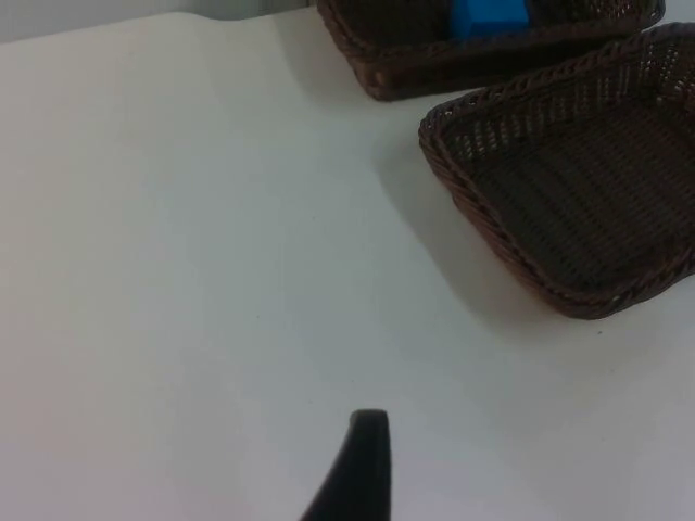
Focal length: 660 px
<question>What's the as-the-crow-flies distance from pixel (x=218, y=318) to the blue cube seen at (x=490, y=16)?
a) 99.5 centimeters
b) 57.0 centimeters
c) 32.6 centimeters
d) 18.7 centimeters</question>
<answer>c)</answer>
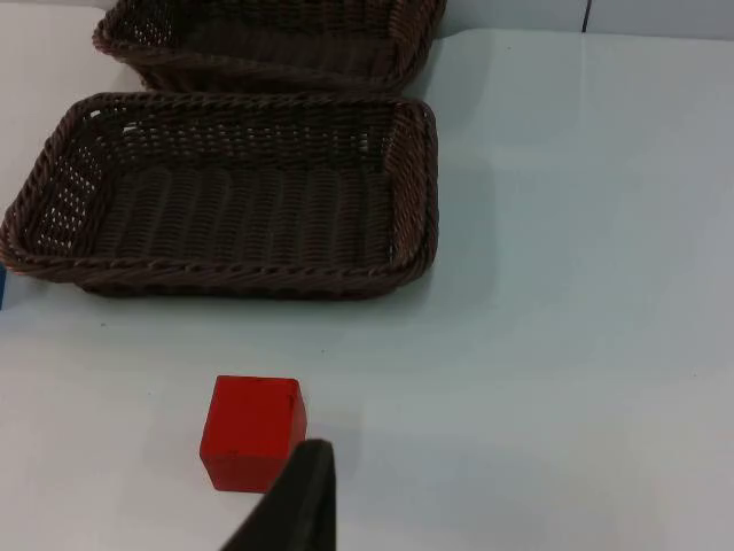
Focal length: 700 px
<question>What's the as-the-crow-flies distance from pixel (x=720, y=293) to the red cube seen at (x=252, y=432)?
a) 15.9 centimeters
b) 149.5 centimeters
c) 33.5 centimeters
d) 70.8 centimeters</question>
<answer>c)</answer>
